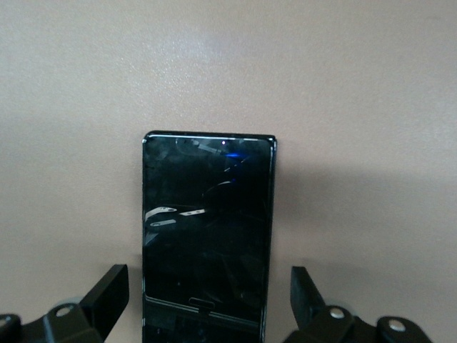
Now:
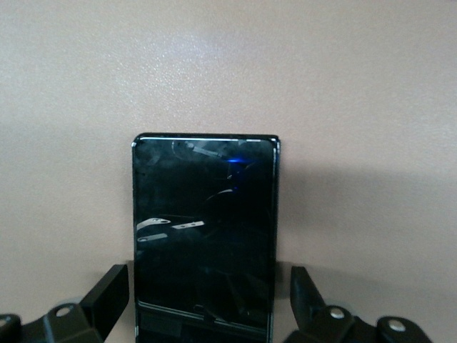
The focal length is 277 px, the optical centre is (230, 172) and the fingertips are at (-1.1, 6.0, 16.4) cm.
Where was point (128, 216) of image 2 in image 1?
[137, 205]
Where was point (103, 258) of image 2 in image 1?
[113, 244]
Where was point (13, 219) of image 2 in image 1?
[30, 207]
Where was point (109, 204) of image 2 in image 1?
[120, 194]
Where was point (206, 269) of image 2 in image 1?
[205, 254]
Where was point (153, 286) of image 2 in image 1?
[158, 273]
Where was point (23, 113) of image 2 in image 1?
[41, 109]
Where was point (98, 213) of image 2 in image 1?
[109, 203]
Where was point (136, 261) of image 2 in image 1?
[145, 246]
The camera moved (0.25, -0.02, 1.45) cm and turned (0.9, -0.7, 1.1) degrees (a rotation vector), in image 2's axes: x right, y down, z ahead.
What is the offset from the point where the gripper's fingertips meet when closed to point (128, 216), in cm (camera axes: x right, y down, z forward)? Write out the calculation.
Match in image 1: (137, 205)
Lens distortion: small
Without the rotation = (137, 205) rotated by (-0.9, 0.7, -1.1) degrees = (141, 211)
Parallax in x = 141 - 128 = 13 px
Pixels from centre = 141 - 230 = -89 px
Depth = (focal length × move right - pixels from centre × move ahead) / parallax = (277 × 0.25 - (-89) × 1.45) / 13 = (69.25 - (-129.05)) / 13 = 198.3 / 13 = 15.3 cm
Right of the camera = (x - centre x) × depth / focal length = (128 - 230) × 15.3 / 277 = -5.6 cm
Down from the camera = (y - centre y) × depth / focal length = (216 - 172) × 15.3 / 277 = 2.4 cm
From the fingertips = (right, down, depth) - fingertips = (-5.6, 2.4, 15.3) - (-1.1, 6.0, 16.4) = (-4.5, -3.6, -1.1) cm
Would closing now pinch that exact spot? no
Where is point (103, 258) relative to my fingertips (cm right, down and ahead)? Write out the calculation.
Match in image 1: (113, 244)
Lens distortion: small
Without the rotation = (113, 244) rotated by (-0.9, 0.7, -1.1) degrees = (118, 250)
Parallax in x = 118 - 103 = 15 px
Pixels from centre = 118 - 230 = -112 px
Depth = (focal length × move right - pixels from centre × move ahead) / parallax = (277 × 0.25 - (-112) × 1.45) / 15 = (69.25 - (-162.4)) / 15 = 231.65 / 15 = 15.4 cm
Right of the camera = (x - centre x) × depth / focal length = (103 - 230) × 15.4 / 277 = -7.1 cm
Down from the camera = (y - centre y) × depth / focal length = (258 - 172) × 15.4 / 277 = 4.8 cm
From the fingertips = (right, down, depth) - fingertips = (-7.1, 4.8, 15.4) - (-1.1, 6.0, 16.4) = (-6.0, -1.2, -1.0) cm
Would closing now pinch that exact spot? no
